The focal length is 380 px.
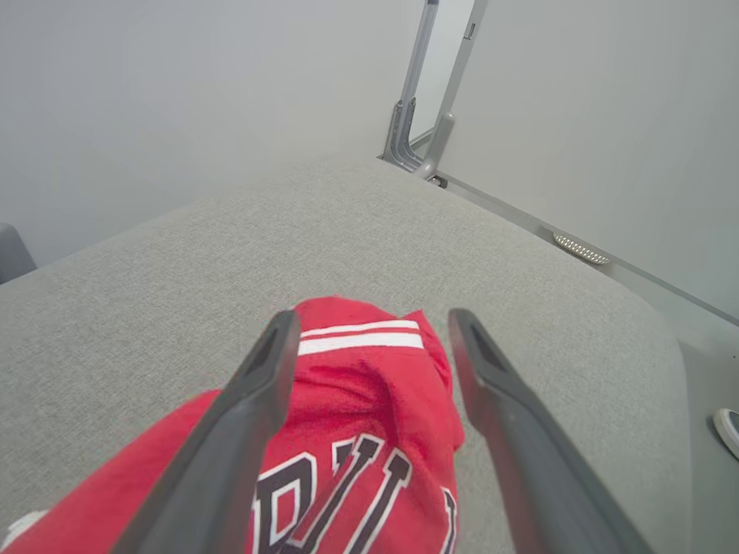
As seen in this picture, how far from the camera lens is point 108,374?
8.74 inches

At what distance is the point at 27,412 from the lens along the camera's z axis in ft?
0.654

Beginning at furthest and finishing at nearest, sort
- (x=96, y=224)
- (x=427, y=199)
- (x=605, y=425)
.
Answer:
(x=96, y=224)
(x=427, y=199)
(x=605, y=425)

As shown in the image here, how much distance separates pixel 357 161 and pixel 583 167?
0.707m

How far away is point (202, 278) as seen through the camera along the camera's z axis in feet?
0.955

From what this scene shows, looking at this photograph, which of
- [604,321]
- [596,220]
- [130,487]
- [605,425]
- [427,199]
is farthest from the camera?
[596,220]

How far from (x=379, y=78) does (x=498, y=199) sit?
0.471 m

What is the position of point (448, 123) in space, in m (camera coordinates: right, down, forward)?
(0.223, -0.438, 1.069)

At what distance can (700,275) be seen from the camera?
87.6cm

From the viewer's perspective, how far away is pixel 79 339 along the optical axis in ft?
0.779

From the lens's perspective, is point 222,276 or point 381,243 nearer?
point 222,276

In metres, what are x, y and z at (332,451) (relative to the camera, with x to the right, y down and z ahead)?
(-0.015, 0.070, 0.155)

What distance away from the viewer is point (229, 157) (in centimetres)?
71.2

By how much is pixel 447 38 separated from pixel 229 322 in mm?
1082

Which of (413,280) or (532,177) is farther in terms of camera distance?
(532,177)

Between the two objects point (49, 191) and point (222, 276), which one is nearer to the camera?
point (222, 276)

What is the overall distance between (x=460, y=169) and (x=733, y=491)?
91.6 centimetres

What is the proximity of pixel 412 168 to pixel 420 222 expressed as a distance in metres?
0.841

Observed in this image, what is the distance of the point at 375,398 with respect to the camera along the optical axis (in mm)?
159

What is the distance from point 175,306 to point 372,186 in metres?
0.265

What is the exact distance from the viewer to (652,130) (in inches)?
31.93

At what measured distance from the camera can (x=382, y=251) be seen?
355 millimetres

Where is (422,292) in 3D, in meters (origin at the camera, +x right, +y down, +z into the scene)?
(0.044, 0.013, 0.323)
